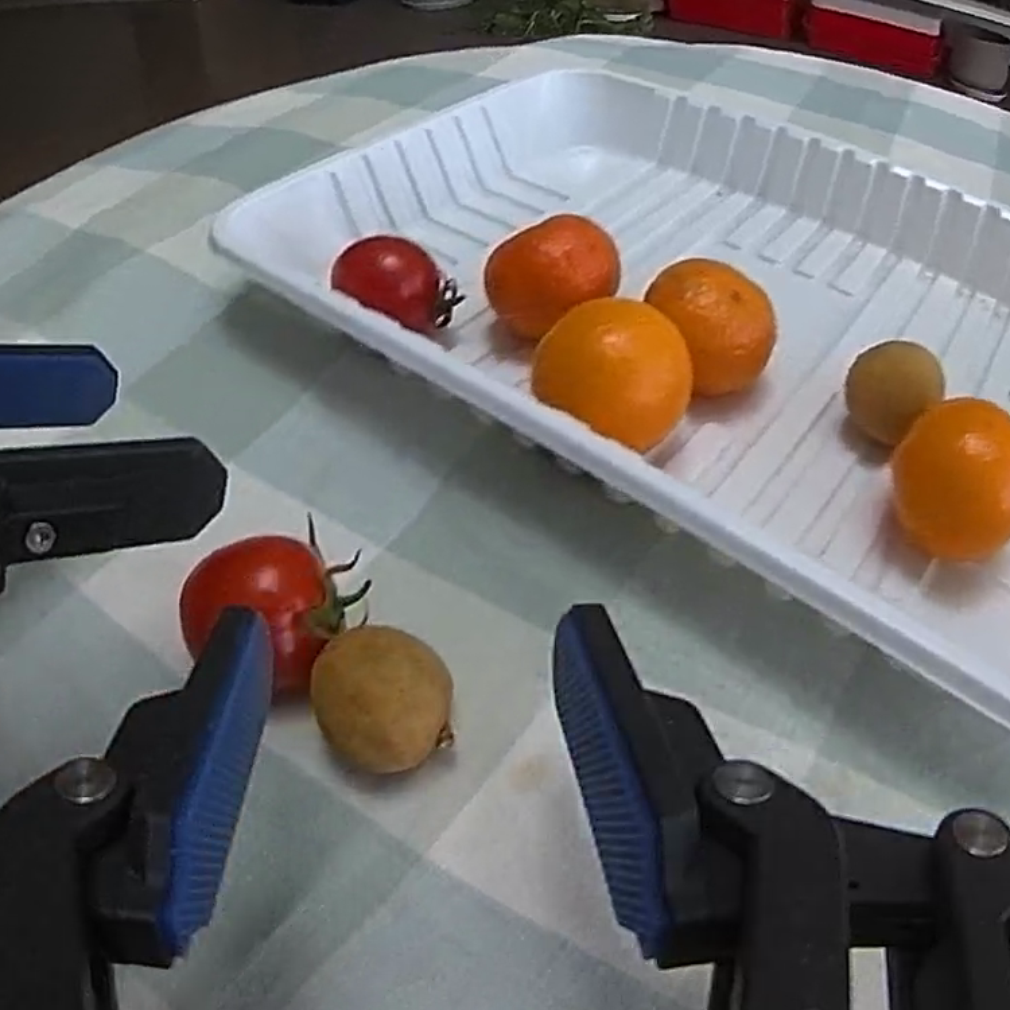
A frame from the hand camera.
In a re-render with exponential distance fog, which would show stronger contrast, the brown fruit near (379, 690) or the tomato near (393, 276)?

the brown fruit

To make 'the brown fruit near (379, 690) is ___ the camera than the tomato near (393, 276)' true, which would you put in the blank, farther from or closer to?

closer to

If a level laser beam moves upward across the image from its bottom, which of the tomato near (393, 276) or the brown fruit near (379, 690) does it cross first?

the brown fruit

